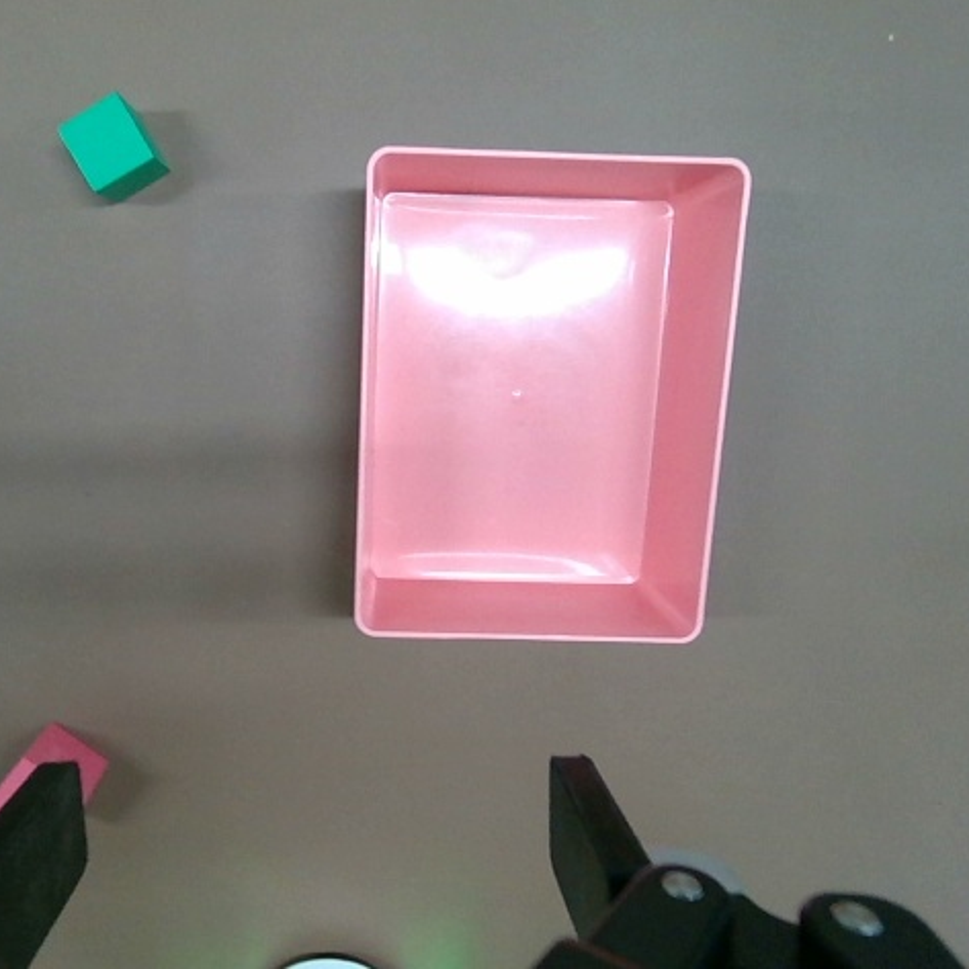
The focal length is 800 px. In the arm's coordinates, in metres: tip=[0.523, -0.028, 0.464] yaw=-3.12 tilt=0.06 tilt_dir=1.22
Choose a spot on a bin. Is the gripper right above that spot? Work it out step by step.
Bin: pixel (539, 162)
Spot straight below the gripper: (360, 473)
Offset right in the picture ≈ 0.116 m
Offset up in the picture ≈ 0.199 m
Picture right, in the arm's axes = (cos(yaw), sin(yaw)) = (cos(-3.12), sin(-3.12)) = (-1.000, -0.022)
Picture up, in the arm's axes = (-sin(yaw), cos(yaw)) = (0.022, -1.000)
Move = offset right × picture right + offset up × picture up = 0.116 × (-1.000, -0.022) + 0.199 × (0.022, -1.000) = (-0.112, -0.202) m
New position = tip + move = (0.523, -0.028) + (-0.112, -0.202) = (0.411, -0.230) m
Length of the move = √((-0.112)² + (-0.202)²) = 0.231 m
Lined up (within 0.02 m)? 0.231 ≥ 0.02, so no
